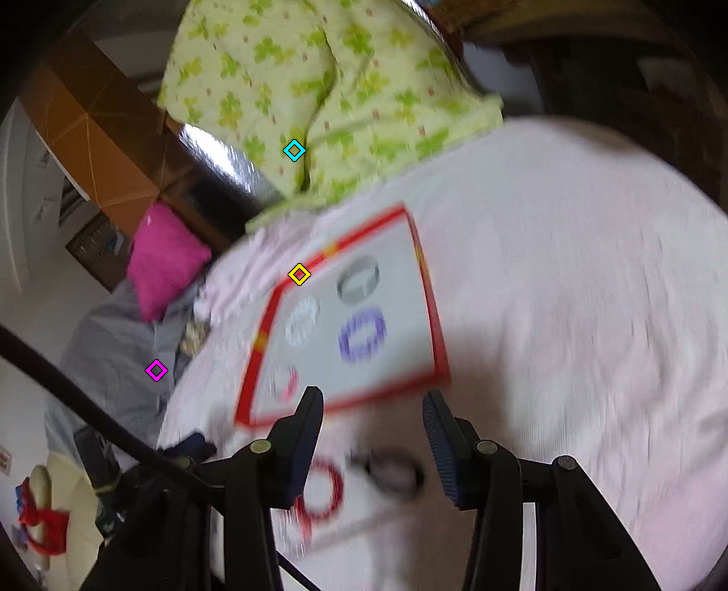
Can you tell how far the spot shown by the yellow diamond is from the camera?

46.0 centimeters

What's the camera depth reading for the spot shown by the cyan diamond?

74.7 centimeters

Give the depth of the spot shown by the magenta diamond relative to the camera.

70.4 centimeters

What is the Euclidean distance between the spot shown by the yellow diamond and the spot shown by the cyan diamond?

55.7 centimeters

